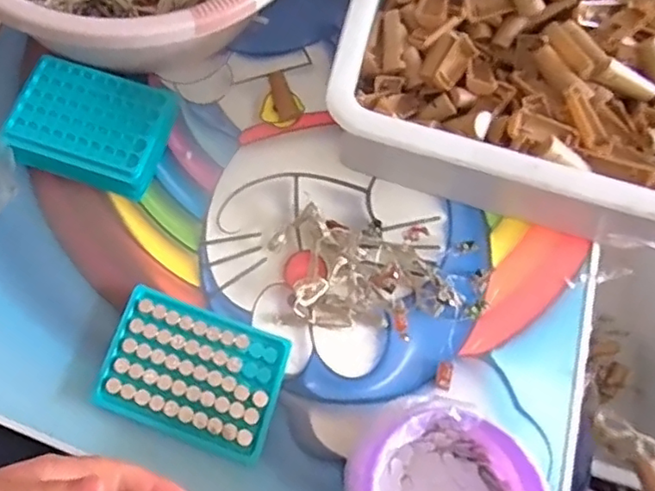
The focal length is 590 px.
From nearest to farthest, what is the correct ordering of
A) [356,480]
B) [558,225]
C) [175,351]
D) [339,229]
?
[356,480] < [175,351] < [339,229] < [558,225]

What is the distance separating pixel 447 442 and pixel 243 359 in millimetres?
151

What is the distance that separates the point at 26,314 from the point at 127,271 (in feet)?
0.29

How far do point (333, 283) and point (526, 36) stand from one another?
0.24 metres

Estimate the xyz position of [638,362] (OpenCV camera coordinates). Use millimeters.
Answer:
(418, 157, 955)

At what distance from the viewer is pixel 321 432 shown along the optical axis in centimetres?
46.0

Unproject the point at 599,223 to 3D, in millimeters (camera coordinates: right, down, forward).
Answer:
(221, -22, 557)

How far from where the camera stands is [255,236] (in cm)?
50.2

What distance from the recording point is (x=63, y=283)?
1.486 ft

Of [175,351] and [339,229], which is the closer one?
[175,351]

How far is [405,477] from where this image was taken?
43.4 centimetres

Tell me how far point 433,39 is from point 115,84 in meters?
0.26

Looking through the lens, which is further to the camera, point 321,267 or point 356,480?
point 321,267

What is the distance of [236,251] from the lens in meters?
0.49

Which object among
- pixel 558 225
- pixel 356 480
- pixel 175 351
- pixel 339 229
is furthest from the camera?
pixel 558 225

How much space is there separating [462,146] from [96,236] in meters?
0.29

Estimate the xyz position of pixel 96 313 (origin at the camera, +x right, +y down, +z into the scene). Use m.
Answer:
(-0.188, 0.057, 0.456)

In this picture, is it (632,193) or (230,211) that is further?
(230,211)

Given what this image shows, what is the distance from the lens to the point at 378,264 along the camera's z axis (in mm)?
509

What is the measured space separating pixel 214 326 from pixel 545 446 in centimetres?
26.2

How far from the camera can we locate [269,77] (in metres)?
0.55

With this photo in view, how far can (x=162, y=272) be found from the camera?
1.555ft

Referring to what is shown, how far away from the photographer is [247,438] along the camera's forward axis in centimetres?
44.2
